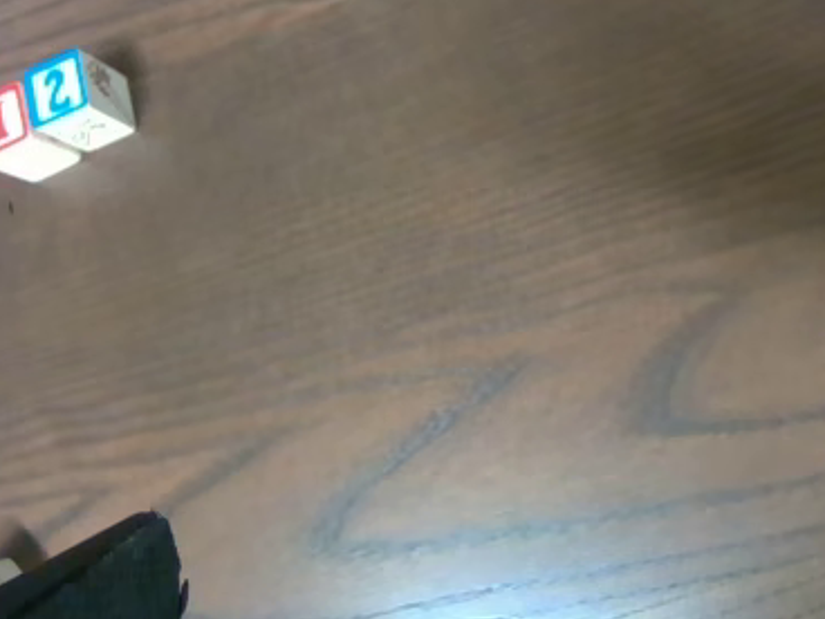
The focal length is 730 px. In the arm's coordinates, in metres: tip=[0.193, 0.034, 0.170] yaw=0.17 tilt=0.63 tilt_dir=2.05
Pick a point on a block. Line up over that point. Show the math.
Block: pixel (16, 151)
Spot straight below the gripper: (627, 476)
Gap right in the picture: about -0.261 m
Gap up in the picture: about 0.136 m
Picture right, in the arm's axes = (cos(yaw), sin(yaw)) = (cos(0.17), sin(0.17)) = (0.986, 0.169)
Picture up, in the arm's axes = (-sin(yaw), cos(yaw)) = (-0.169, 0.986)
Move = gap right * picture right + gap up * picture up = -0.261 * (0.986, 0.169) + 0.136 * (-0.169, 0.986) = (-0.280, 0.090) m
New position = tip + move = (0.193, 0.034) + (-0.280, 0.090) = (-0.087, 0.124) m
Length of the move = sqrt((-0.280)^2 + 0.090^2) = 0.294 m
Lined up before moving (within 0.02 m)? 0.294 >= 0.02, so no
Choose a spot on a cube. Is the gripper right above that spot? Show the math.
Cube: pixel (81, 104)
Spot straight below the gripper: (627, 476)
Gap right in the picture: about -0.224 m
Gap up in the picture: about 0.152 m
Picture right, in the arm's axes = (cos(yaw), sin(yaw)) = (cos(0.17), sin(0.17)) = (0.986, 0.169)
Picture up, in the arm's axes = (-sin(yaw), cos(yaw)) = (-0.169, 0.986)
Move = gap right * picture right + gap up * picture up = -0.224 * (0.986, 0.169) + 0.152 * (-0.169, 0.986) = (-0.247, 0.112) m
New position = tip + move = (0.193, 0.034) + (-0.247, 0.112) = (-0.054, 0.146) m
Length of the move = sqrt((-0.247)^2 + 0.112^2) = 0.271 m
Lined up (within 0.02 m)? 0.271 >= 0.02, so no
